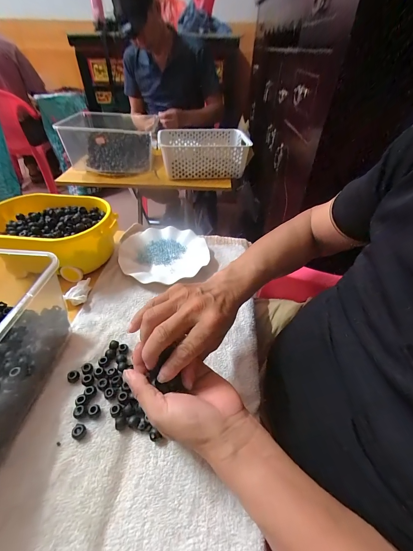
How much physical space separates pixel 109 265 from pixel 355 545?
0.501 m

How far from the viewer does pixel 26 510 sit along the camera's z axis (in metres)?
0.252

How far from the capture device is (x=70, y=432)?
0.991 feet

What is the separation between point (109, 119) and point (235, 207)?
2.309 feet

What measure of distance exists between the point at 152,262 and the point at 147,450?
34.1cm

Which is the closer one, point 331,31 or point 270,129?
point 331,31

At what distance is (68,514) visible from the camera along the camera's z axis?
25.1 cm

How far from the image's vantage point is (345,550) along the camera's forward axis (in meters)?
0.193

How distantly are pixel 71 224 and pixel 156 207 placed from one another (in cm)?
108.4

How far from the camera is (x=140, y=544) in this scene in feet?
0.778

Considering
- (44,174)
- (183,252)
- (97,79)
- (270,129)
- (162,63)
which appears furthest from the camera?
(44,174)

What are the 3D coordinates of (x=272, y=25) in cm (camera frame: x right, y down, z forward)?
(39.4, -149.5, 152.5)

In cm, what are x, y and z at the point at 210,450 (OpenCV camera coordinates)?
(0.4, 15.9, 22.8)

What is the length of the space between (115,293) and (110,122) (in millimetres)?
934

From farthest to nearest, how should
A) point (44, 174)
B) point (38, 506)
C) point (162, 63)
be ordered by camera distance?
point (44, 174) > point (162, 63) > point (38, 506)

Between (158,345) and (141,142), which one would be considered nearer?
(158,345)

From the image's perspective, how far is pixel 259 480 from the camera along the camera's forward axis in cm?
21.9

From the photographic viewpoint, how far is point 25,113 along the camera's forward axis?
1530 millimetres

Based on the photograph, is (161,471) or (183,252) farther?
(183,252)

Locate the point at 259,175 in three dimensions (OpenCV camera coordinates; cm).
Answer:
(27.4, -51.4, 130.3)

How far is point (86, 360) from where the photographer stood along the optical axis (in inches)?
14.46

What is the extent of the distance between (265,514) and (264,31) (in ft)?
7.028

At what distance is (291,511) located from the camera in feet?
0.682
